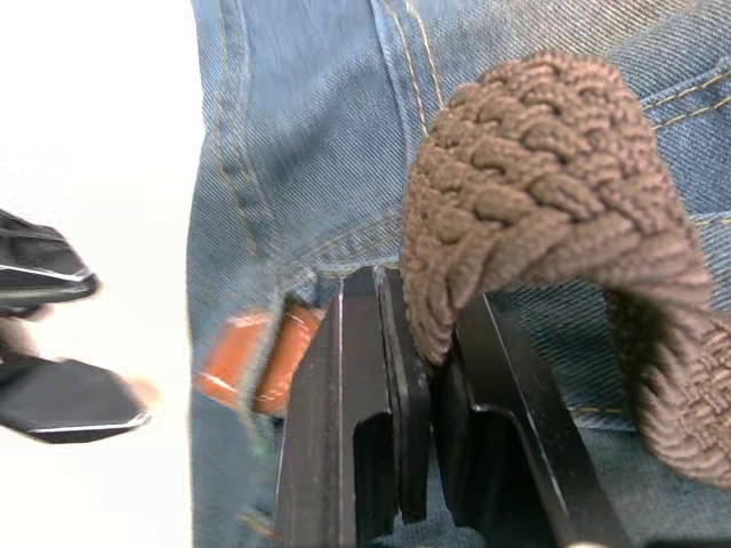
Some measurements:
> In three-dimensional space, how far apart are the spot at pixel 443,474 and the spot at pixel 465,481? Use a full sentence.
A straight line from the spot at pixel 443,474 to the spot at pixel 465,481 would be 0.005 meters long.
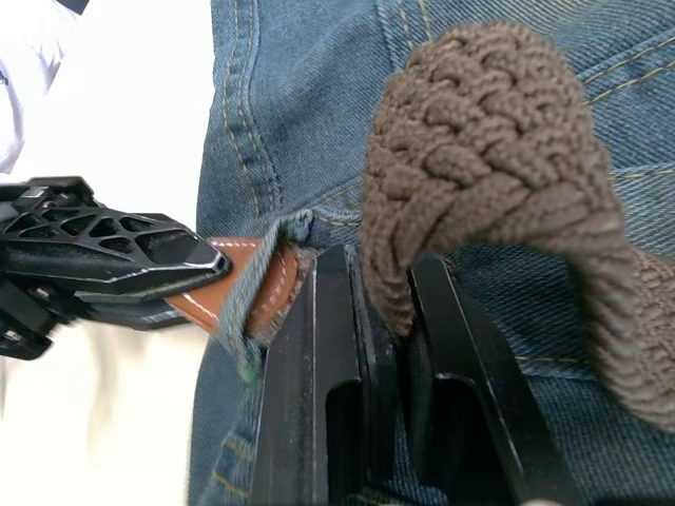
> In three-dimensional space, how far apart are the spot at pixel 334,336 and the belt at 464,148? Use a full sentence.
A straight line from the spot at pixel 334,336 to the belt at 464,148 would be 0.033 meters long.
